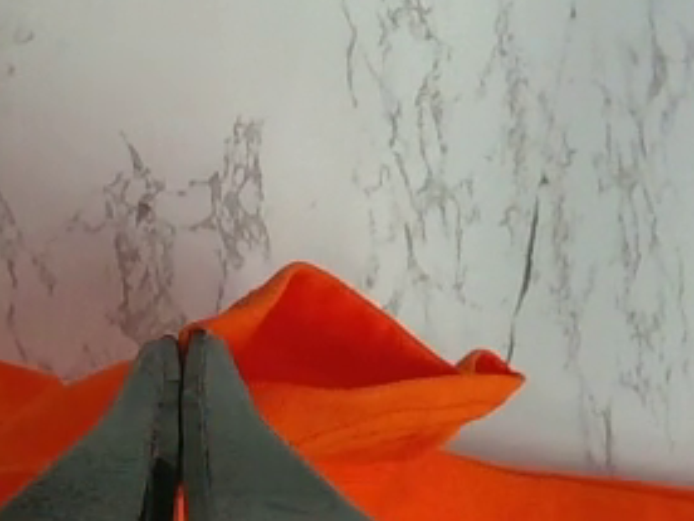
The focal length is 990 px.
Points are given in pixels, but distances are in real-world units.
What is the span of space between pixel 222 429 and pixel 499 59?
35.0 cm

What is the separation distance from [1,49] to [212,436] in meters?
0.210

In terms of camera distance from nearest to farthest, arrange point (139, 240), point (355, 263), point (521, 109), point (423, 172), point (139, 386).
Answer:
point (139, 386) → point (139, 240) → point (355, 263) → point (423, 172) → point (521, 109)

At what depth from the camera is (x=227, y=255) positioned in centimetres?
32.8

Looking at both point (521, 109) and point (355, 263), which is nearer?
point (355, 263)

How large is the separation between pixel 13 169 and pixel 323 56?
132 millimetres

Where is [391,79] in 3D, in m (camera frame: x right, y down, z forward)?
(0.016, -0.070, 0.386)

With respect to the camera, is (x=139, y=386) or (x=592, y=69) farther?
(x=592, y=69)

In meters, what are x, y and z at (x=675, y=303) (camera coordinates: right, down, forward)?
(0.158, 0.021, 0.512)

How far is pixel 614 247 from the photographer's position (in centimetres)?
48.0

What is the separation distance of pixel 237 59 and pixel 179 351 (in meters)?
0.213

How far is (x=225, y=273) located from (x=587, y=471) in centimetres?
21.3

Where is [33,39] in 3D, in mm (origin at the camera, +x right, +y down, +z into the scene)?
(-94, -66, 284)

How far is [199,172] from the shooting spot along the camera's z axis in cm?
32.2

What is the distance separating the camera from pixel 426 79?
40.0 centimetres

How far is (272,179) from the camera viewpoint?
0.343 metres

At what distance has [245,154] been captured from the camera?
335 millimetres

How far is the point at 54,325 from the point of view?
0.931 feet

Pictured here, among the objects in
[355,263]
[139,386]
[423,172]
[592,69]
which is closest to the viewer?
[139,386]

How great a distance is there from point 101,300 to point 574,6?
280mm

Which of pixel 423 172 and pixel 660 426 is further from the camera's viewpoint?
pixel 660 426

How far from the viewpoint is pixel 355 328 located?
265mm

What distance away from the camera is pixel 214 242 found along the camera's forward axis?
325 millimetres
